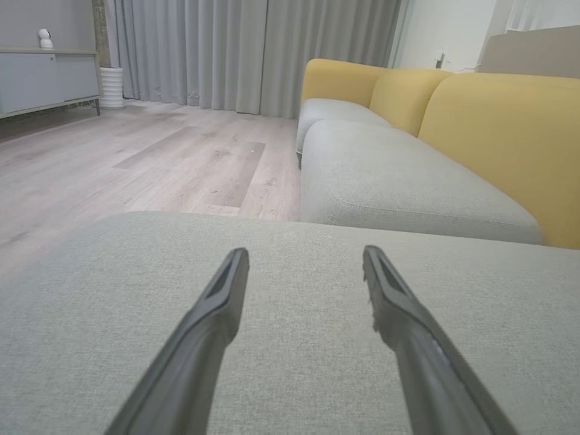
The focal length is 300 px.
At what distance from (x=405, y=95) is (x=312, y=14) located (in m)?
2.15

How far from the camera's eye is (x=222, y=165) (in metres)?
1.84

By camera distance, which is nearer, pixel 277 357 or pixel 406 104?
pixel 277 357

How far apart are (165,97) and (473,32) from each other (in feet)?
10.93

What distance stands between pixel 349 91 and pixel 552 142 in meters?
2.25

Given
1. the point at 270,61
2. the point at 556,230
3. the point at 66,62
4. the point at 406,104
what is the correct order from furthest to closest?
1. the point at 270,61
2. the point at 66,62
3. the point at 406,104
4. the point at 556,230

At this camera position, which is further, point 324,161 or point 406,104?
point 406,104

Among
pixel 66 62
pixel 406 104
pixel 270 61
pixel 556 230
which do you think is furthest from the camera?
pixel 270 61

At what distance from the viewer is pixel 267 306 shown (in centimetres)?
28.6

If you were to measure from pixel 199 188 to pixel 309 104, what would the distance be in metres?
1.28

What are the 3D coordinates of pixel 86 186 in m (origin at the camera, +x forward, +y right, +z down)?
(1.367, -0.925, -0.141)

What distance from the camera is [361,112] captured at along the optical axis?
207.4cm

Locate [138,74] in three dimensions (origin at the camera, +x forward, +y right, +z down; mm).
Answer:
(3619, -1812, -1715)

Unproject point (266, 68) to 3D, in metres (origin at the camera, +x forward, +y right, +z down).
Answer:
(3.566, -0.280, -1.765)

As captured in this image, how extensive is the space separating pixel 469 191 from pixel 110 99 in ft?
10.86

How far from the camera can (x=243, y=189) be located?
1.54 metres

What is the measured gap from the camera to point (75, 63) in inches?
89.72

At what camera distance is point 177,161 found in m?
1.80

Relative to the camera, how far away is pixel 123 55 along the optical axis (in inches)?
138.45

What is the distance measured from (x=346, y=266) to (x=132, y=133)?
2.37 m

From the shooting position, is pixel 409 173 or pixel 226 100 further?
pixel 226 100

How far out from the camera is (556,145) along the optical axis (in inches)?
28.82

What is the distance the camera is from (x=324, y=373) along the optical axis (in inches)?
8.87
